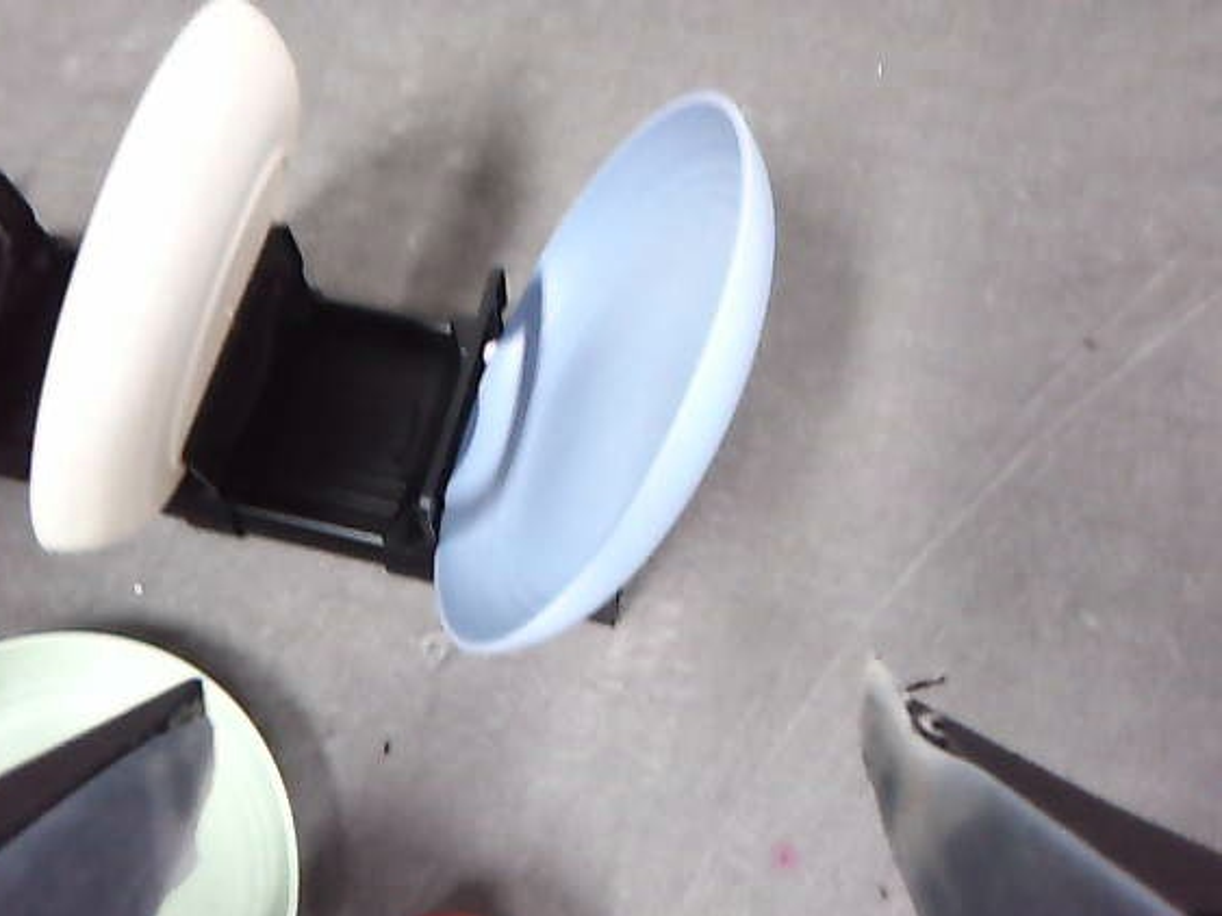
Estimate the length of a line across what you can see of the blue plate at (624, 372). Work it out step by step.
Physical size ≈ 17.6 cm
Edge pixels: (464, 649), (748, 129)
Apparent size = sqrt((748 - 464)^2 + (649 - 129)^2) = 592 px
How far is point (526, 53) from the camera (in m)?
0.500
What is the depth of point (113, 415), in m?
0.273
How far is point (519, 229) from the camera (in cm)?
46.7
